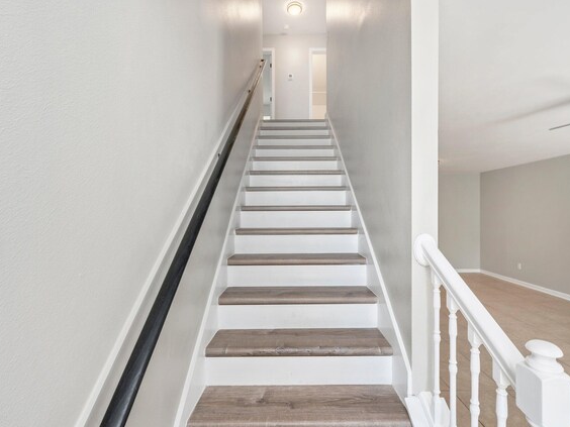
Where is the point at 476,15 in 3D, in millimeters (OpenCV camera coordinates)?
(1047, -1082, 1648)

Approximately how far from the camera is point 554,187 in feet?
16.6

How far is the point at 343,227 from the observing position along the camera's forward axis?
2339 millimetres

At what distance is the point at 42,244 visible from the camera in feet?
2.02

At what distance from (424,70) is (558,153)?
529 cm

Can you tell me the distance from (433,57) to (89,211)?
4.40 feet

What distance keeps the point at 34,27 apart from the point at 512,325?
190 inches

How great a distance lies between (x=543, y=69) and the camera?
2.19 meters

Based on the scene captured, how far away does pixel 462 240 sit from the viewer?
7186mm

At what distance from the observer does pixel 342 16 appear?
10.2 feet

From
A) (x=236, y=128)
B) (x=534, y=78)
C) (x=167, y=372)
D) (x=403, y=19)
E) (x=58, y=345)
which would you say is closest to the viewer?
(x=58, y=345)

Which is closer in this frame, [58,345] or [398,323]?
[58,345]

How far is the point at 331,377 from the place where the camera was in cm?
141

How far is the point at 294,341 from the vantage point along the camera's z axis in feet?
4.84

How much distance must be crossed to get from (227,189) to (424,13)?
1.41m

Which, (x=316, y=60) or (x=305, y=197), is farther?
(x=316, y=60)

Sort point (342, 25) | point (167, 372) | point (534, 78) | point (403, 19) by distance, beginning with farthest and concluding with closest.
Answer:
1. point (342, 25)
2. point (534, 78)
3. point (403, 19)
4. point (167, 372)

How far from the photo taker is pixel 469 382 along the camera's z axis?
2149 millimetres

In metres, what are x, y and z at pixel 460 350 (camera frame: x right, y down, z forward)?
(1.57, 1.23, 2.71)

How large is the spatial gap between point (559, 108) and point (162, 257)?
12.4ft

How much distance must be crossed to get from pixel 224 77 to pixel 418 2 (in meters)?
1.30

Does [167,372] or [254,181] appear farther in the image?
[254,181]

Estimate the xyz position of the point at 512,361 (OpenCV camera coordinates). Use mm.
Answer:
(601, 392, 791)
